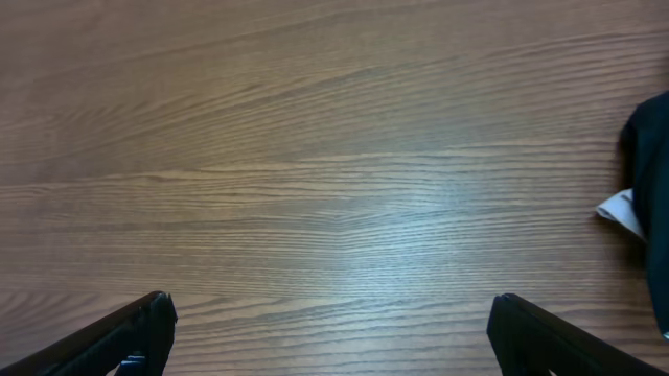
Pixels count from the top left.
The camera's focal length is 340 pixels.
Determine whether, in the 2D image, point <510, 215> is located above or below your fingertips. above
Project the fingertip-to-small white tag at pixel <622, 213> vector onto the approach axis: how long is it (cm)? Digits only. 17.6
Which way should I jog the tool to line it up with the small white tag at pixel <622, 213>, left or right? right
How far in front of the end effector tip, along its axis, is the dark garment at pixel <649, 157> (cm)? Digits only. 19.1
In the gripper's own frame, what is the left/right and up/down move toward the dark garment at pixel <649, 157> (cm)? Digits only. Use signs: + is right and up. 26.0, -2.1
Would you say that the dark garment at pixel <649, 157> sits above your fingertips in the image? yes
